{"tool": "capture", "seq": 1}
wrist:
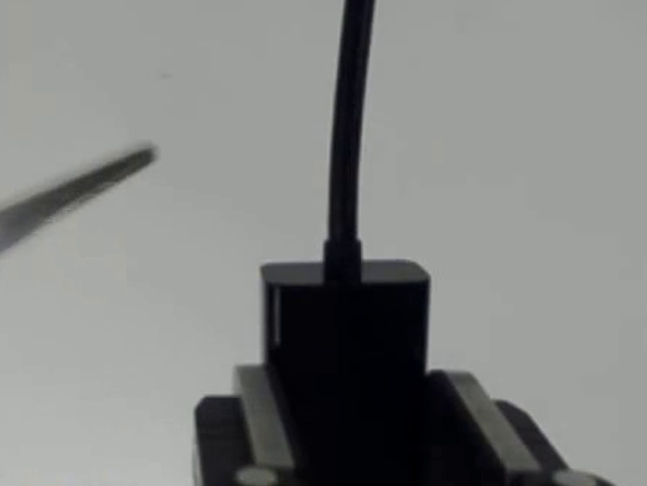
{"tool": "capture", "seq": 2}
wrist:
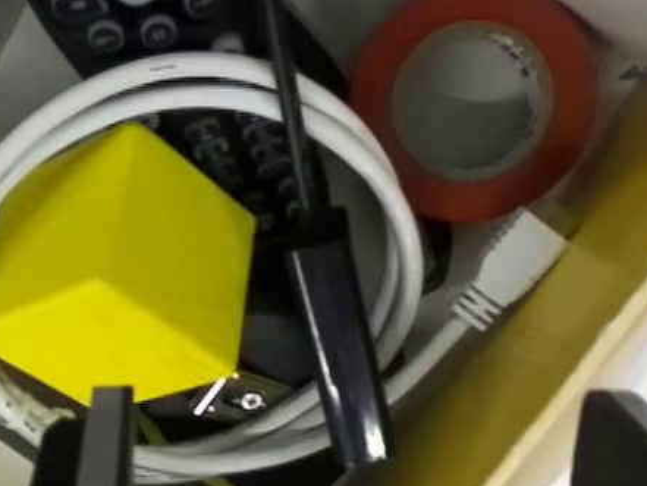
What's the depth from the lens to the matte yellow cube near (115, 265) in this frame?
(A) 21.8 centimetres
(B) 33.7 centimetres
A
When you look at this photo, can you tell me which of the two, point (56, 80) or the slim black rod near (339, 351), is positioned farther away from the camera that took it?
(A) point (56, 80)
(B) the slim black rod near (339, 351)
A
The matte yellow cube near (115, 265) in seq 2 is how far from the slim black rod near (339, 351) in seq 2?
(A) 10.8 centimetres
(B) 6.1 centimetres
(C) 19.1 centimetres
B
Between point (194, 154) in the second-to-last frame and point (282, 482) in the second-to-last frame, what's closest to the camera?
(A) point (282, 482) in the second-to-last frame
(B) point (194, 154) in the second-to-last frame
A
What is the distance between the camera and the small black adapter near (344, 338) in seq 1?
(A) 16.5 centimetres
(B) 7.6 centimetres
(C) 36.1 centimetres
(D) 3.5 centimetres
A
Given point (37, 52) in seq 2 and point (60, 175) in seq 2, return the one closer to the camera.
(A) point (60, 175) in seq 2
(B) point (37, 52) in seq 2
A
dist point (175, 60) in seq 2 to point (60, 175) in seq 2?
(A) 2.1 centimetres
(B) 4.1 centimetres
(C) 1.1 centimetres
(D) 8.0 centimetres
B
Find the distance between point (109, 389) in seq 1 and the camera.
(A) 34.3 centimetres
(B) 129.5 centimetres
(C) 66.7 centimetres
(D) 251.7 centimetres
A
